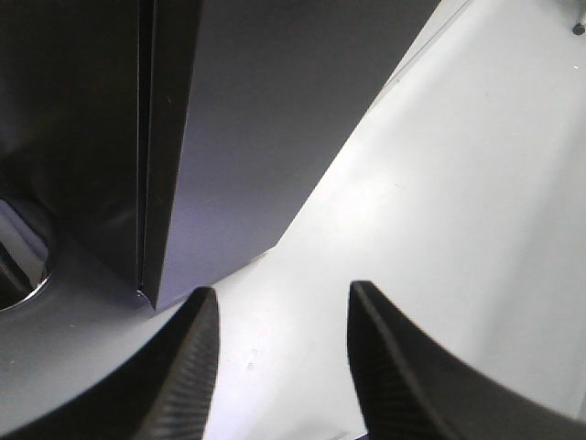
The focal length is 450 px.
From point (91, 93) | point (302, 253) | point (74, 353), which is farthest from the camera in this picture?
point (302, 253)

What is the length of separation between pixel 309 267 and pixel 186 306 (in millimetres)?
1196

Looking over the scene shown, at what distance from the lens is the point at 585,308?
1.469 m

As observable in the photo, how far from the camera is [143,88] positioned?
1.591 ft

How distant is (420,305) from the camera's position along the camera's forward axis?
4.313 ft

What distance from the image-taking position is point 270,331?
1.166 meters

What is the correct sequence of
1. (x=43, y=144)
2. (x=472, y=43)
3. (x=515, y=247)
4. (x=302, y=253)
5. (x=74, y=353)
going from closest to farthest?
(x=43, y=144)
(x=74, y=353)
(x=302, y=253)
(x=515, y=247)
(x=472, y=43)

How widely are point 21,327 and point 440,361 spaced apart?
1.173m

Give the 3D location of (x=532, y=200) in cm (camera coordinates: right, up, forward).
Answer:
(90.1, -0.3, 164.4)

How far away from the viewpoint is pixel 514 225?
1562mm

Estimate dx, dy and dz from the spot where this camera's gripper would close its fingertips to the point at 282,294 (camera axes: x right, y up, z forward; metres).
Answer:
(0.001, -0.227, 1.101)

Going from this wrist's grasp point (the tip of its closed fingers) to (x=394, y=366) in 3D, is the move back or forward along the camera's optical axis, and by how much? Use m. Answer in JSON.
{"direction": "back", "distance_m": 0.040}

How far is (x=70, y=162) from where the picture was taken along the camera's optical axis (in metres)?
0.782

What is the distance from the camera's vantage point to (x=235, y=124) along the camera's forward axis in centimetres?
55.5

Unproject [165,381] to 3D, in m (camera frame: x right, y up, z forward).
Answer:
(-0.019, -0.029, 0.073)

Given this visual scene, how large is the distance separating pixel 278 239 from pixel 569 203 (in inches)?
46.15

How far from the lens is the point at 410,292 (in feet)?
4.353

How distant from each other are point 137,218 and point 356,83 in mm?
413

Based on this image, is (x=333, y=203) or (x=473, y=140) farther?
(x=473, y=140)

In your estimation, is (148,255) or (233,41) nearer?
(233,41)

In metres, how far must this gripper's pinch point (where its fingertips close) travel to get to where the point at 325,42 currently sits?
0.381

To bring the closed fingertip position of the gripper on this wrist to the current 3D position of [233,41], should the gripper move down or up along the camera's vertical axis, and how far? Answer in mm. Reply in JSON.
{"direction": "up", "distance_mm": 175}

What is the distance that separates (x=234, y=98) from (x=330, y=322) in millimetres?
859

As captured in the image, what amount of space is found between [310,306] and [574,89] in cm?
170.1

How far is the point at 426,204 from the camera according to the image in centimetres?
150.2

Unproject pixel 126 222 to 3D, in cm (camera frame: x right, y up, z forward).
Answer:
(-27.4, -4.0, 80.3)

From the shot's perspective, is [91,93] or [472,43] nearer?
[91,93]
